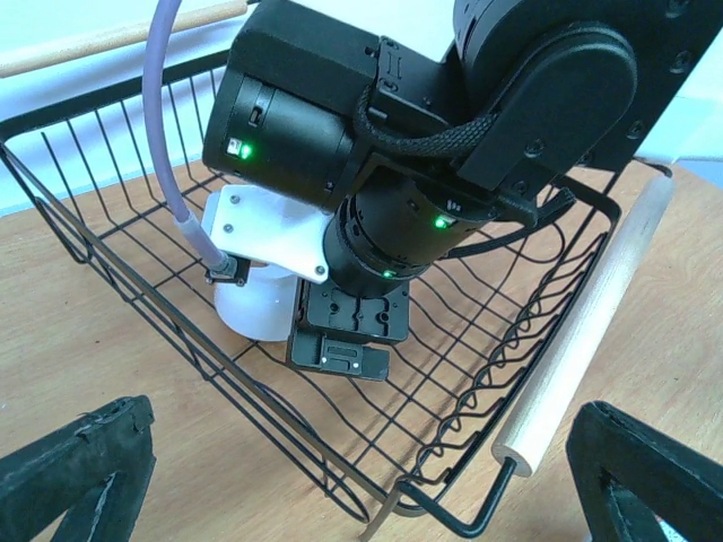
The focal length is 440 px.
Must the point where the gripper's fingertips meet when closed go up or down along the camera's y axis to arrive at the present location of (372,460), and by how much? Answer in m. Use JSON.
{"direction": "down", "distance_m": 0.120}

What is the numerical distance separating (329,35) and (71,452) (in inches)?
6.02

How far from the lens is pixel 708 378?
43.5cm

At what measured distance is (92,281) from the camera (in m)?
0.447

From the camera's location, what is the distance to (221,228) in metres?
0.249

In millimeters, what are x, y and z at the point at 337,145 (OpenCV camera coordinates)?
(-8, -47, 170)

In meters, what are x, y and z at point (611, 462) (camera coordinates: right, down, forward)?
(0.046, 0.035, 0.079)

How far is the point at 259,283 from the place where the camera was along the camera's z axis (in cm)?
37.5

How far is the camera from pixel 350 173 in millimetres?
176

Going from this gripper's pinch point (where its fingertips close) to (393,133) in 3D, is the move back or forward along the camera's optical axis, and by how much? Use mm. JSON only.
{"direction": "forward", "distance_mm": 70}

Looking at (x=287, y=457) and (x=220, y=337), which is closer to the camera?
(x=287, y=457)

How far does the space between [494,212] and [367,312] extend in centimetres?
11.0

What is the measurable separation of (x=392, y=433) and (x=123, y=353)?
0.250 m

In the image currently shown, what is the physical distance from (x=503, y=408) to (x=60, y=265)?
0.452 metres

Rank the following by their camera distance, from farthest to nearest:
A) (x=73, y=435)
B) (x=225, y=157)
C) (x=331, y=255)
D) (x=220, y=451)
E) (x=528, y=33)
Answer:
(x=220, y=451), (x=331, y=255), (x=225, y=157), (x=528, y=33), (x=73, y=435)

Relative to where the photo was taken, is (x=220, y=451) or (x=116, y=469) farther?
(x=220, y=451)

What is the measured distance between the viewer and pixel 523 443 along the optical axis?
0.582 feet

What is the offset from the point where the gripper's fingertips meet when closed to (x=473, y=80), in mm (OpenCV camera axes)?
(36, -94, 45)

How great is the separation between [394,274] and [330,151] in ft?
0.283

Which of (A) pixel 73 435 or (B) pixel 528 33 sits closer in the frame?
(A) pixel 73 435

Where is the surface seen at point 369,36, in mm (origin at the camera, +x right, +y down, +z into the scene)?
(5, -92, 176)

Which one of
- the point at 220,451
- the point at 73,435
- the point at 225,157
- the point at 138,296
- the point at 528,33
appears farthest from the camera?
the point at 138,296

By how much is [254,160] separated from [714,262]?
0.620 meters

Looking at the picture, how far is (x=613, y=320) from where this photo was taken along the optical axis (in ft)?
1.556

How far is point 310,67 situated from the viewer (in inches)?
6.12

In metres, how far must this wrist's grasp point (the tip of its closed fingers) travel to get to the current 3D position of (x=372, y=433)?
0.290

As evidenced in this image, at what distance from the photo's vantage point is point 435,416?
377 millimetres
